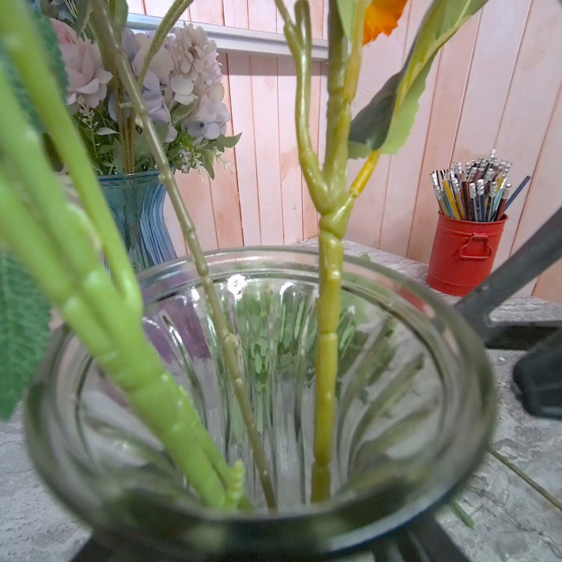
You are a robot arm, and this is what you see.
Measured sideways from the fingers, the position of the tall vase seen at (134, 192) is 0.119 m to the left.
The Euclidean distance from the gripper fingertips to the thin stem seen at (502, 459) is 0.280 m.
Measured along the approach axis, the fingertips are short of the tall vase seen at (134, 192) by 0.230 m.
